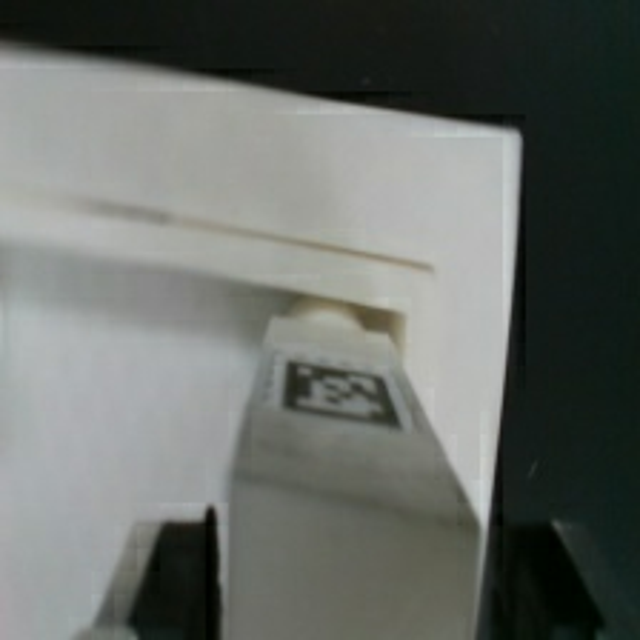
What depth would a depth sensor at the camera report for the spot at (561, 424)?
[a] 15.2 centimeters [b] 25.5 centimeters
a
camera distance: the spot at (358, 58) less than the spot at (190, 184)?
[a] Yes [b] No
b
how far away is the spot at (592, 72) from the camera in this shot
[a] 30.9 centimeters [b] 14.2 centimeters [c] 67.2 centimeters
b
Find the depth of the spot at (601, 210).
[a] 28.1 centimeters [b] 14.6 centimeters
b
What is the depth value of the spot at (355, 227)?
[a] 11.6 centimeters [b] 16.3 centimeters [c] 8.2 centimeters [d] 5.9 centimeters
a
